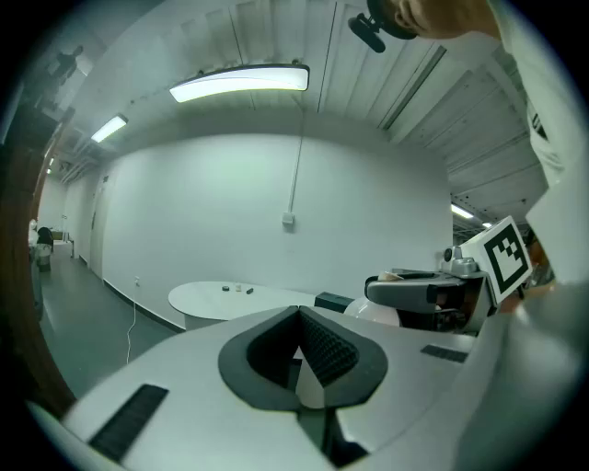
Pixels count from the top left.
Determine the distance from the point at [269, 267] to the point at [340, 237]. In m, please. 0.635
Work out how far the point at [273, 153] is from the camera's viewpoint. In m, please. 1.175
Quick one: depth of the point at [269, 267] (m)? 1.105
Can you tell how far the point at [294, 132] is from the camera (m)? 1.187
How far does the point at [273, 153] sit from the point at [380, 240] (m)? 1.247
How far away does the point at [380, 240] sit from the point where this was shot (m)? 1.100
